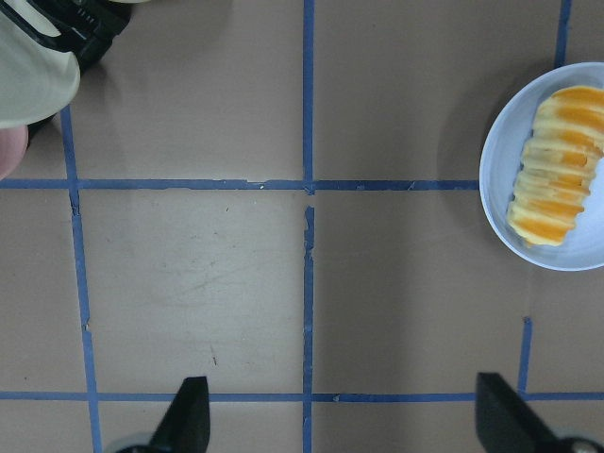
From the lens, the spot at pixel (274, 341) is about 0.482 meters away.
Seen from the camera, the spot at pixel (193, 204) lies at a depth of 0.452 meters.
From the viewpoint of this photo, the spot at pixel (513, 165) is 0.441 meters away.
